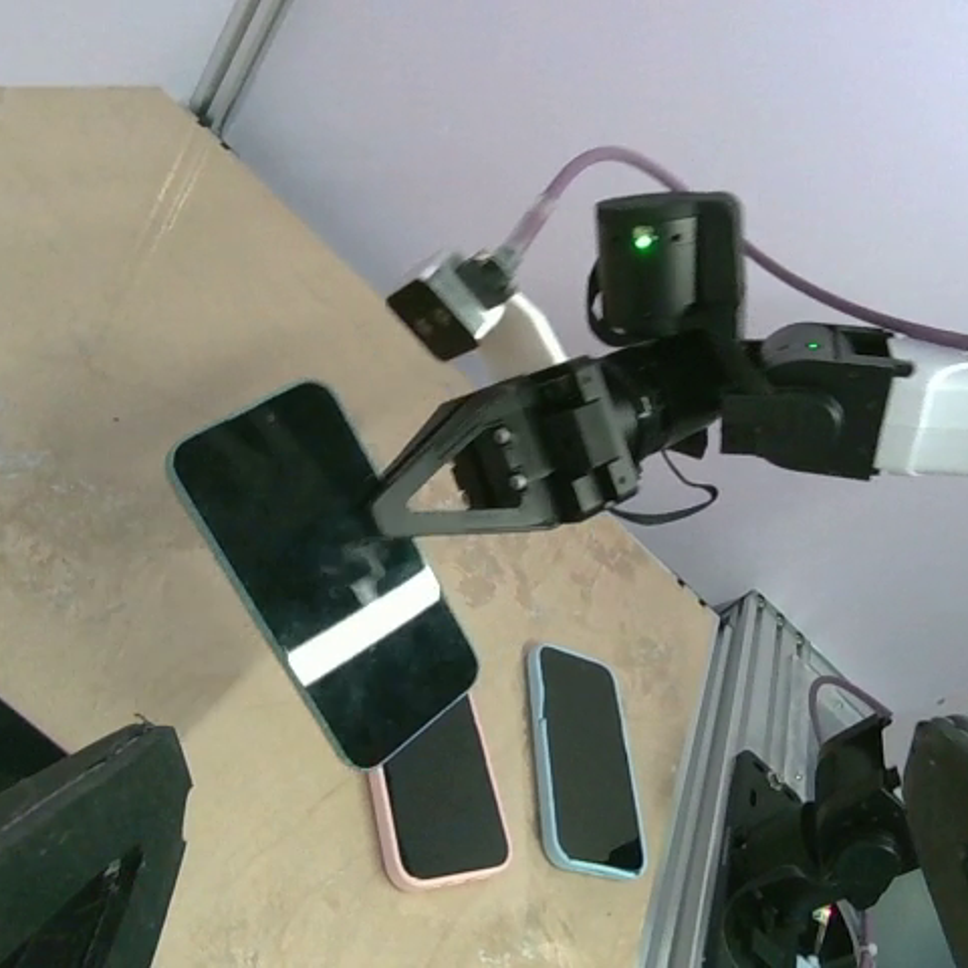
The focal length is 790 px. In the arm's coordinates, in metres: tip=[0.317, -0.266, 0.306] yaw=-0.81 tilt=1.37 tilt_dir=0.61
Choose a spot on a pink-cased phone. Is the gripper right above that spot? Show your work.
Pink-cased phone: pixel (438, 811)
Spot straight below the gripper: below the image
Error right in the image ≈ 0.142 m
Error up in the image ≈ 0.159 m
Image right, in the arm's axes = (cos(yaw), sin(yaw)) = (cos(-0.81), sin(-0.81)) = (0.689, -0.724)
Image up, in the arm's axes = (-sin(yaw), cos(yaw)) = (0.724, 0.689)
Move = error right × image right + error up × image up = 0.142 × (0.689, -0.724) + 0.159 × (0.724, 0.689) = (0.213, 0.007) m
Target = tip + move = (0.317, -0.266) + (0.213, 0.007) = (0.530, -0.259) m
Length of the move = √(0.213² + 0.007²) = 0.213 m
Lined up (within 0.02 m)? 0.213 ≥ 0.02, so no
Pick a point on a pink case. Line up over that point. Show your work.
Pink case: pixel (394, 866)
Spot straight below the gripper: below the image
Error right in the image ≈ 0.121 m
Error up in the image ≈ 0.125 m
Image right, in the arm's axes = (cos(yaw), sin(yaw)) = (cos(-0.81), sin(-0.81)) = (0.689, -0.724)
Image up, in the arm's axes = (-sin(yaw), cos(yaw)) = (0.724, 0.689)
Move = error right × image right + error up × image up = 0.121 × (0.689, -0.724) + 0.125 × (0.724, 0.689) = (0.174, -0.001) m
Target = tip + move = (0.317, -0.266) + (0.174, -0.001) = (0.491, -0.267) m
Length of the move = √(0.174² + (-0.001)²) = 0.174 m
Lined up before moving (within 0.02 m)? 0.174 ≥ 0.02, so no
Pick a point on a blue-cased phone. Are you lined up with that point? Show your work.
Blue-cased phone: pixel (591, 817)
Spot straight below the gripper: below the image
Error right in the image ≈ 0.251 m
Error up in the image ≈ 0.191 m
Image right, in the arm's axes = (cos(yaw), sin(yaw)) = (cos(-0.81), sin(-0.81)) = (0.689, -0.724)
Image up, in the arm's axes = (-sin(yaw), cos(yaw)) = (0.724, 0.689)
Move = error right × image right + error up × image up = 0.251 × (0.689, -0.724) + 0.191 × (0.724, 0.689) = (0.311, -0.050) m
Target = tip + move = (0.317, -0.266) + (0.311, -0.050) = (0.628, -0.316) m
Length of the move = √(0.311² + (-0.050)²) = 0.315 m
Lined up (within 0.02 m)? 0.315 ≥ 0.02, so no
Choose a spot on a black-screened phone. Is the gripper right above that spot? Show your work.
Black-screened phone: pixel (277, 478)
Spot straight below the gripper: below the image
Error right in the image ≈ -0.021 m
Error up in the image ≈ 0.177 m
Image right, in the arm's axes = (cos(yaw), sin(yaw)) = (cos(-0.81), sin(-0.81)) = (0.689, -0.724)
Image up, in the arm's axes = (-sin(yaw), cos(yaw)) = (0.724, 0.689)
Move = error right × image right + error up × image up = -0.021 × (0.689, -0.724) + 0.177 × (0.724, 0.689) = (0.114, 0.137) m
Target = tip + move = (0.317, -0.266) + (0.114, 0.137) = (0.431, -0.129) m
Length of the move = √(0.114² + 0.137²) = 0.178 m
Lined up (within 0.02 m)? 0.178 ≥ 0.02, so no
